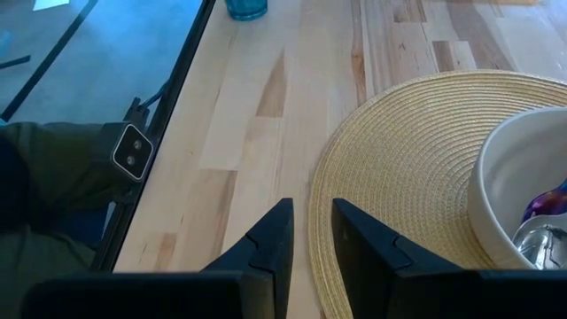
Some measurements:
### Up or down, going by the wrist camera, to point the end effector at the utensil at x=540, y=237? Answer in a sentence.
Camera frame says down.

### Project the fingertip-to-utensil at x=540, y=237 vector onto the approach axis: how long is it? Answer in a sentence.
It's 0.089 metres.

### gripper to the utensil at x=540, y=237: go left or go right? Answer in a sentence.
That's right.

